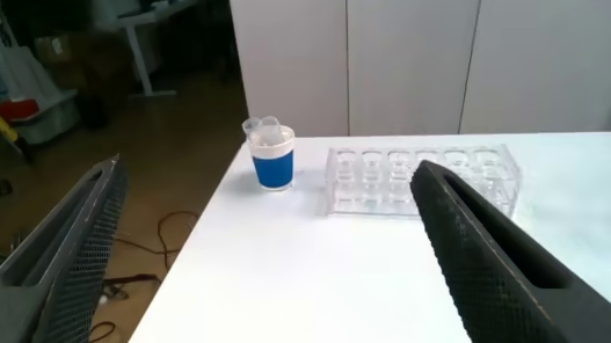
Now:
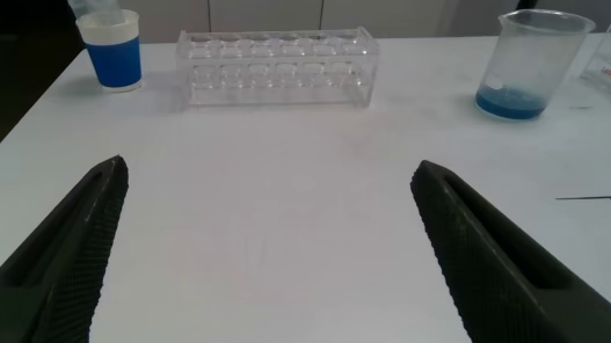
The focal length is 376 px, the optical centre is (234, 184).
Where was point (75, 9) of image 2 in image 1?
[246, 131]
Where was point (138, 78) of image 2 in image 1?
[290, 180]
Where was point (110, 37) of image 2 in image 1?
[272, 153]
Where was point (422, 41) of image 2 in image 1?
[585, 137]
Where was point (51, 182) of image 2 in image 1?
[226, 275]
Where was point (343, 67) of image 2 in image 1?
[484, 184]
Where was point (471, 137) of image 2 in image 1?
out of view
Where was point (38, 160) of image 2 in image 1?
[216, 254]
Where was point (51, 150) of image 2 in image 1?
[225, 244]
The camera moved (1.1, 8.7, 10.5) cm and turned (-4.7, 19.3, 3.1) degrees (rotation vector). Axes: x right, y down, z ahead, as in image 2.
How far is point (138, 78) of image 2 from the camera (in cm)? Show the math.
Same point in image 1: (290, 180)
Lens distortion: small
Without the rotation = (290, 180) rotated by (4.7, -19.3, -3.1) degrees = (161, 149)
Disparity in y = 149 - 78 = 71 px
Pixels from centre = 149 - 184 = -35 px
Depth = (focal length * move down - pixels from centre * move ahead) / disparity = (376 * 8.7 - (-35) * 10.5) / 71 = (3271.2 - (-367.5)) / 71 = 3638.7 / 71 = 51.2 cm
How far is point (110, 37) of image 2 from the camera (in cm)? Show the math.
Same point in image 1: (272, 153)
Lens distortion: small
Without the rotation = (272, 153) rotated by (4.7, -19.3, -3.1) degrees = (141, 122)
Disparity in y = 122 - 37 = 85 px
Pixels from centre = 122 - 184 = -62 px
Depth = (focal length * move down - pixels from centre * move ahead) / disparity = (376 * 8.7 - (-62) * 10.5) / 85 = (3271.2 - (-651)) / 85 = 3922.2 / 85 = 46.1 cm
